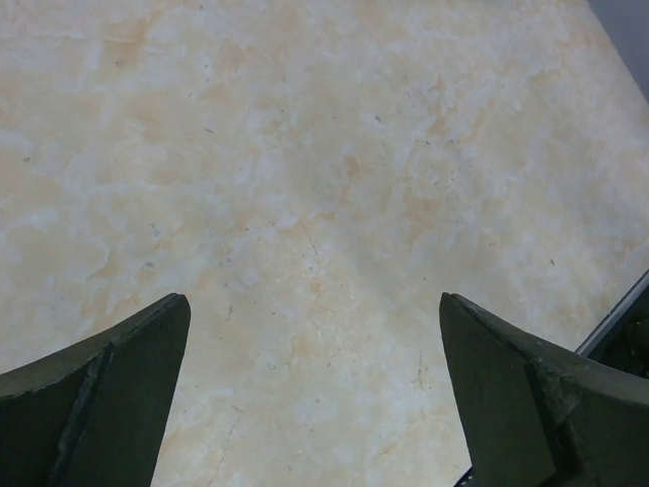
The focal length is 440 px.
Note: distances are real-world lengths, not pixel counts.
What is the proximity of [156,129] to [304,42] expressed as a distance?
0.160 meters

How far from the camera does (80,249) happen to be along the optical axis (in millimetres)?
300

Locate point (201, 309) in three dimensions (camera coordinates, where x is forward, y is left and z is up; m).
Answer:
(0.323, 0.092, -0.049)

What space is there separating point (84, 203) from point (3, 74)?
107mm

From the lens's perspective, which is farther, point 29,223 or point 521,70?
point 521,70

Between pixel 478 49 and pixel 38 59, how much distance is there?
1.369ft

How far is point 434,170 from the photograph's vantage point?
0.425m

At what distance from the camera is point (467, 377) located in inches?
4.79

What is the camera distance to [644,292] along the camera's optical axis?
0.494 meters

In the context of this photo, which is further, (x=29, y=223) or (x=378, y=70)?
(x=378, y=70)

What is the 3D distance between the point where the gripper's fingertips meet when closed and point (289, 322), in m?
0.203

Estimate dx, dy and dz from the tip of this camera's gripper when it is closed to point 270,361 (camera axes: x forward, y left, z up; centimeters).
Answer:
(18.6, 3.8, -7.1)

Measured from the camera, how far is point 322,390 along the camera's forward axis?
34.7 centimetres

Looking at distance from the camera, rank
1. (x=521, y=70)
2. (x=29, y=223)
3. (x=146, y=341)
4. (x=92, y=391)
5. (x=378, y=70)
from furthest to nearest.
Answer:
1. (x=521, y=70)
2. (x=378, y=70)
3. (x=29, y=223)
4. (x=146, y=341)
5. (x=92, y=391)

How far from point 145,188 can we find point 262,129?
0.351ft

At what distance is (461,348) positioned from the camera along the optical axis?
0.416ft

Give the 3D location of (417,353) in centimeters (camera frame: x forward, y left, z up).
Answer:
(38.4, -8.1, -9.6)

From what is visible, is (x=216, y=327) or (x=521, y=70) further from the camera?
(x=521, y=70)

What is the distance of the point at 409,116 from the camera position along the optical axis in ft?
1.394

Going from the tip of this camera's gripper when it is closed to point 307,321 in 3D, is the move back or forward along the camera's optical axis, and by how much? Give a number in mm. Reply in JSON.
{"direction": "forward", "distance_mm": 203}

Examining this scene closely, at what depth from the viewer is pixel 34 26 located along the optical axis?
1.031 feet

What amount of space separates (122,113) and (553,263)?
0.431 meters

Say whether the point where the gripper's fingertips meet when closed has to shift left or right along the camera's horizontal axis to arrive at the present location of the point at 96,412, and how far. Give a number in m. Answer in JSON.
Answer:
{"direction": "left", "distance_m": 0.041}

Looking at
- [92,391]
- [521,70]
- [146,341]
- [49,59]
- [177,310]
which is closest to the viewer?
[92,391]

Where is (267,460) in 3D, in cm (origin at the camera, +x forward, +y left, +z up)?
(32.2, 4.2, -16.0)

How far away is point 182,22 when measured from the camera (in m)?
0.357

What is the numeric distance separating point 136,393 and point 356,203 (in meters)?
0.301
